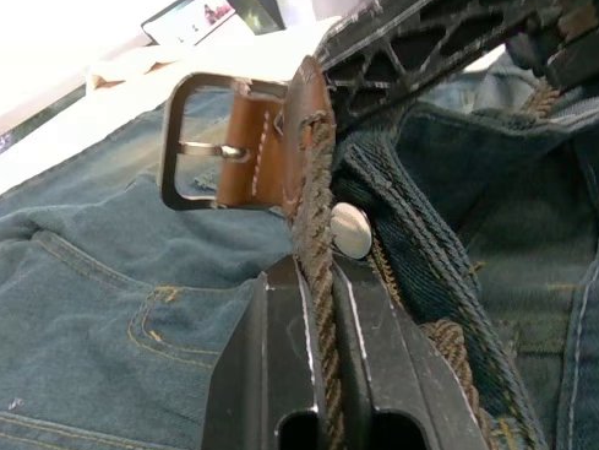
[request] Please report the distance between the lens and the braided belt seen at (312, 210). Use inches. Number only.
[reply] 3.4
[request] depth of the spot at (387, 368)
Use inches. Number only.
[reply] 2.4
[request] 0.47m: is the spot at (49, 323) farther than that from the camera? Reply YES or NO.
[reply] NO.
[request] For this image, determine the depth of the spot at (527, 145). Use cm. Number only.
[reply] 14.5
